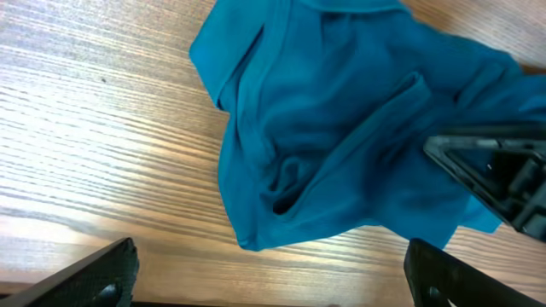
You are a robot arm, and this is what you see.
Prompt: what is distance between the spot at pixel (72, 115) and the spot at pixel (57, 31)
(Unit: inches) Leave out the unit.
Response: 2.4

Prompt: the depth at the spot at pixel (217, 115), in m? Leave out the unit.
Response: 0.236

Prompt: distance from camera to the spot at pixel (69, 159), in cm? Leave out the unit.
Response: 23.2

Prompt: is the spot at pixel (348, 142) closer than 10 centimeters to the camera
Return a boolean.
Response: false

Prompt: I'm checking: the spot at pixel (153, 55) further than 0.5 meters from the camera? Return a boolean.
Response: false

